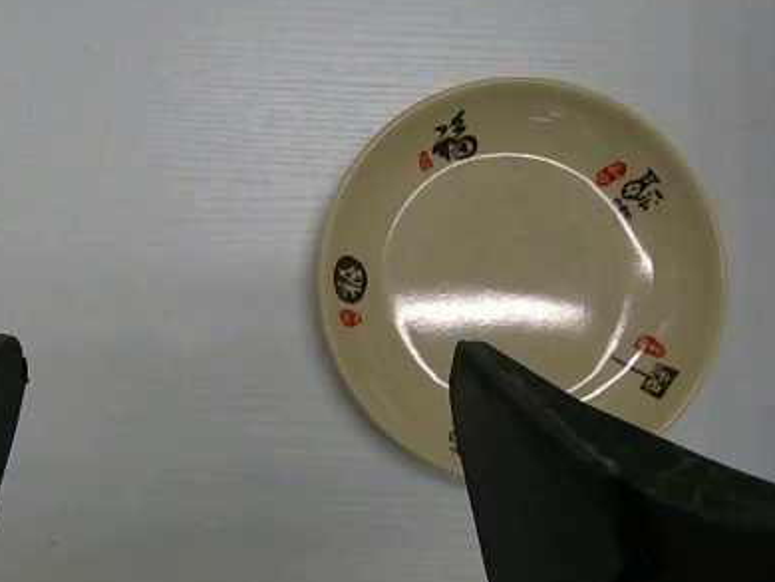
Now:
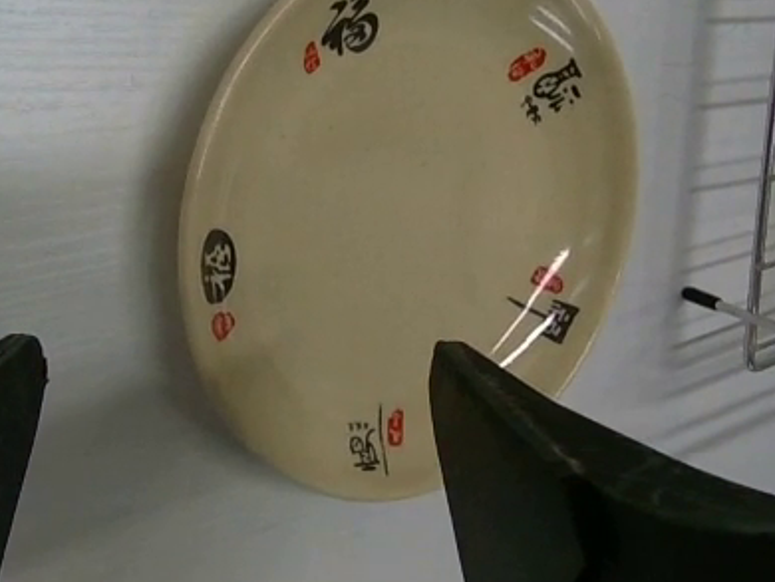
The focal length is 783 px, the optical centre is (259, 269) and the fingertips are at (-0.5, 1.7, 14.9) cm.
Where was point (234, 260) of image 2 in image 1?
[365, 280]
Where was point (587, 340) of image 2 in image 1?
[684, 398]
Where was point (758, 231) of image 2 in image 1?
out of view
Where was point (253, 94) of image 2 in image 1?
[376, 176]
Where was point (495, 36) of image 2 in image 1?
[581, 153]
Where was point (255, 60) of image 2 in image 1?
[376, 155]
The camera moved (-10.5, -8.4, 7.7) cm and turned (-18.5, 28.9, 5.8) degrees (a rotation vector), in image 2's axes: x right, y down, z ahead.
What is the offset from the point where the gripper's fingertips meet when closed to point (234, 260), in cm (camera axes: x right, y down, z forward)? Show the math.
Match in image 1: (365, 280)
Lens distortion: small
With the camera's turn undone = (365, 280) rotated by (18.5, -28.9, -5.8) degrees = (-67, 16)
Parallax in x = -67 - 234 = -301 px
Pixels from centre = -67 - 259 = -326 px
Depth = (focal length · move right - pixels from centre · move ahead) / parallax = (783 · (-10.5) - (-326) · 7.7) / (-301) = (-8221.5 - (-2510.2)) / (-301) = -5711.3 / (-301) = 19.0 cm
Right of the camera = (x - centre x) · depth / focal length = (234 - 259) · 19.0 / 783 = -0.6 cm
Down from the camera = (y - centre y) · depth / focal length = (260 - 269) · 19.0 / 783 = -0.2 cm
Offset = (right, down, depth) - fingertips = (-0.6, -0.2, 19.0) - (-0.5, 1.7, 14.9) = (-0.1, -1.9, 4.1) cm
Between the fingers? no
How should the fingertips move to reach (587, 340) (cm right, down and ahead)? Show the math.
Match in image 1: (684, 398)
Lens distortion: small
With the camera's turn undone = (684, 398) rotated by (18.5, -28.9, -5.8) degrees = (249, 118)
Parallax in x = 249 - 587 = -338 px
Pixels from centre = 249 - 259 = -10 px
Depth = (focal length · move right - pixels from centre · move ahead) / parallax = (783 · (-10.5) - (-10) · 7.7) / (-338) = (-8221.5 - (-77)) / (-338) = -8144.5 / (-338) = 24.1 cm
Right of the camera = (x - centre x) · depth / focal length = (587 - 259) · 24.1 / 783 = 10.1 cm
Down from the camera = (y - centre y) · depth / focal length = (340 - 269) · 24.1 / 783 = 2.2 cm
Offset = (right, down, depth) - fingertips = (10.1, 2.2, 24.1) - (-0.5, 1.7, 14.9) = (10.6, 0.5, 9.2) cm
Between the fingers? no
